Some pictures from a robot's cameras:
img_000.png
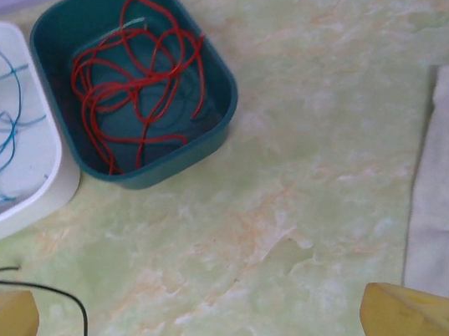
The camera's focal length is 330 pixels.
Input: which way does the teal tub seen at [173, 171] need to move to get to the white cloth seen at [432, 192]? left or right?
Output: Right.
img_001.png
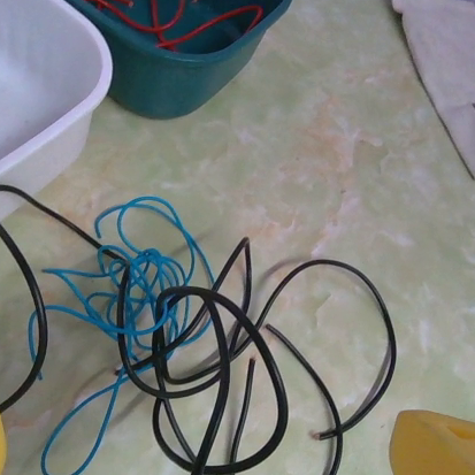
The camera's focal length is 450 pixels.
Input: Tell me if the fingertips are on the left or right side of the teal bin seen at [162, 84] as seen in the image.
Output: Right.
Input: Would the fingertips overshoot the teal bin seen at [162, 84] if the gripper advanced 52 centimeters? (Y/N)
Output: Y.
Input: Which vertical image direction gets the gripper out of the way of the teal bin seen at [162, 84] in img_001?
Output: Down.
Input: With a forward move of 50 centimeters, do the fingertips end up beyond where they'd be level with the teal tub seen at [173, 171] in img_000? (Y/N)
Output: Y.
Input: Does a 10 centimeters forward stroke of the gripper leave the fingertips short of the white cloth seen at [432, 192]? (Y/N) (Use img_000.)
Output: Y.
